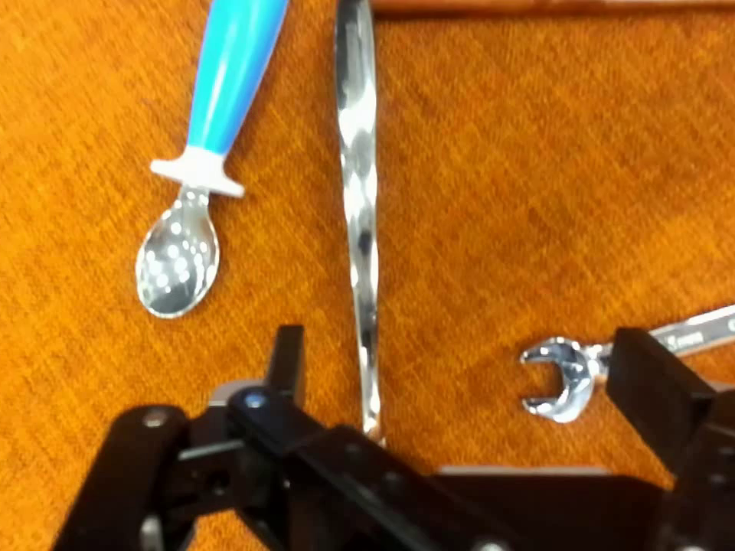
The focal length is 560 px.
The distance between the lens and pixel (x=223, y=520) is 21 cm.
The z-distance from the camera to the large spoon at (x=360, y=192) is 19 cm.
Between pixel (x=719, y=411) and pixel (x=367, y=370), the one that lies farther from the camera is pixel (x=367, y=370).
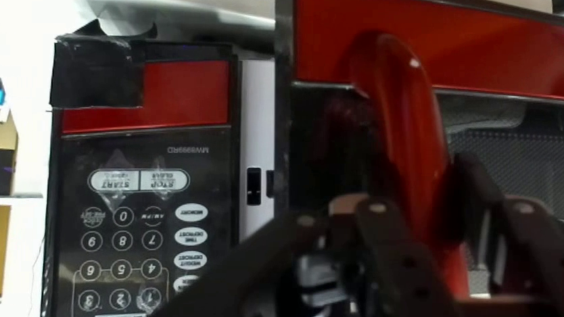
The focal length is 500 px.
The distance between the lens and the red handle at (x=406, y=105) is 16 cm.
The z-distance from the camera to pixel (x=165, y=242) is 35 cm.
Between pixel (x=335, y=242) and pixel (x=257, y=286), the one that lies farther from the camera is pixel (x=335, y=242).
